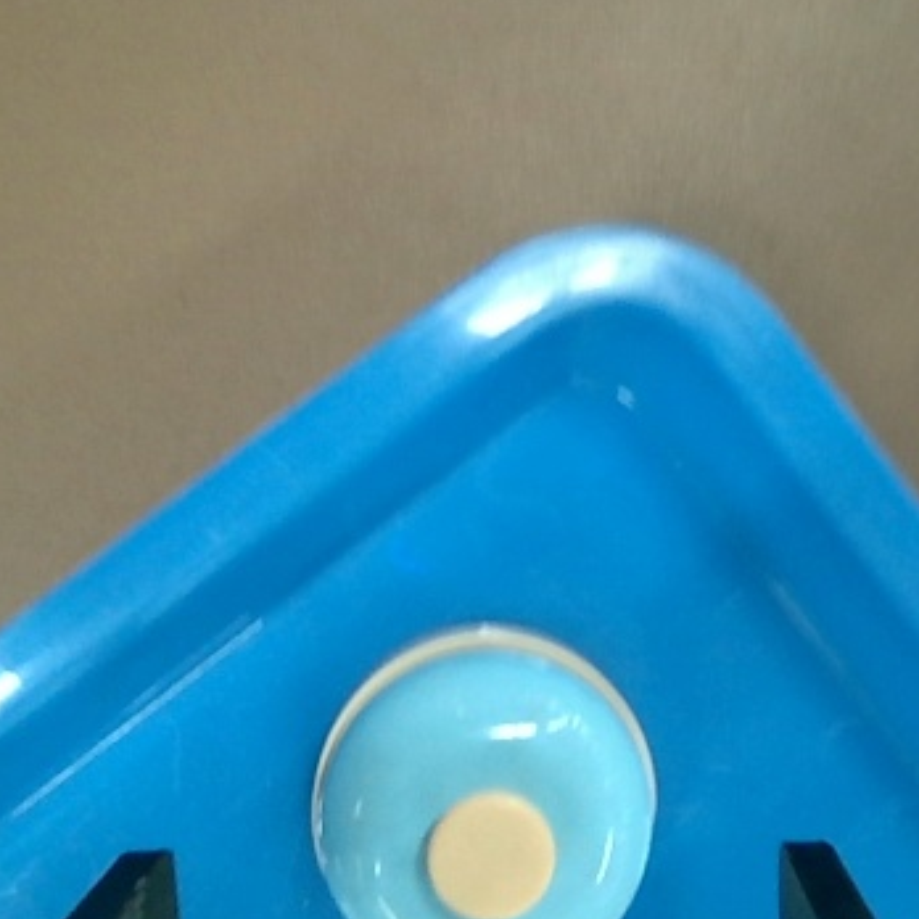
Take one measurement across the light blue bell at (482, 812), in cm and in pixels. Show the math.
Real size ≈ 5.9 cm
Edges: (330, 889), (639, 734)
Apparent size = √((639 - 330)² + (889 - 734)²) = 346 px
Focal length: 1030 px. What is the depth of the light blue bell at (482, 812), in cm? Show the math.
Distance from the camera = focal length × real size / apparent size = 1030 × 5.9 / 346 = 17.6 cm
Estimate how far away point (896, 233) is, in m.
0.217
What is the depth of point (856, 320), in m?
0.215
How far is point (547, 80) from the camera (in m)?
0.210
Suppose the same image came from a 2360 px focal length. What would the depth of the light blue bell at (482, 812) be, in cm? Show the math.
Distance from the camera = focal length × real size / apparent size = 2360 × 5.9 / 346 = 40.2 cm
